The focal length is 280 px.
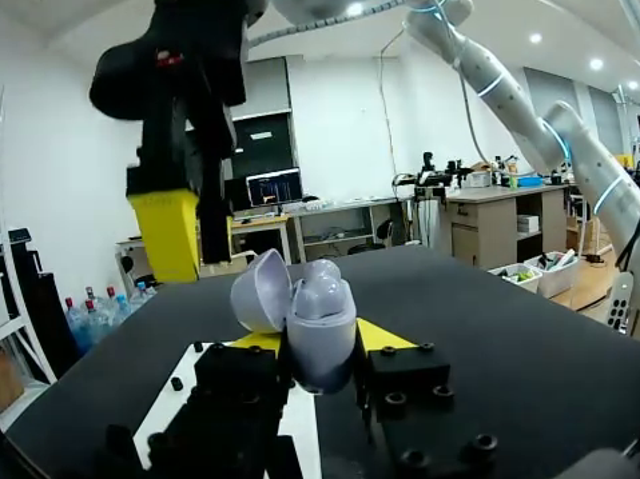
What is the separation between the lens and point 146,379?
0.255 m

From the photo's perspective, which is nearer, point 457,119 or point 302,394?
point 302,394

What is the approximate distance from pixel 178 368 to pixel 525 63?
427.2 cm

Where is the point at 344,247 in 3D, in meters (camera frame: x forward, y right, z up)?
(2.465, 0.210, -0.071)

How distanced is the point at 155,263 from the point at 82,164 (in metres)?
2.629

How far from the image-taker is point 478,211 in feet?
5.028

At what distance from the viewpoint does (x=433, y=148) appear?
100.47 inches

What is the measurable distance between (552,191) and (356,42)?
227.9 centimetres

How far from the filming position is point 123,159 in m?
2.318

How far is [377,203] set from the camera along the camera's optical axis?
230.6 centimetres

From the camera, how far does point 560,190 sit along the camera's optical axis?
1.510 m

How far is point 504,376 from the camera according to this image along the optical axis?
0.195 metres

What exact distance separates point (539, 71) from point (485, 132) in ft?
5.458

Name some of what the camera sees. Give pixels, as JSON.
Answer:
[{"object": "case", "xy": [317, 314]}]

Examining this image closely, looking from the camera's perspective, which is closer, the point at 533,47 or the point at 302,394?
the point at 302,394

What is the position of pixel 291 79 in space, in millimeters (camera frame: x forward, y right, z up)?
(2551, -292, 1641)

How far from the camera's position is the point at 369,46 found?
2386 millimetres

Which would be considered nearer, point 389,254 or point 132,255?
point 389,254
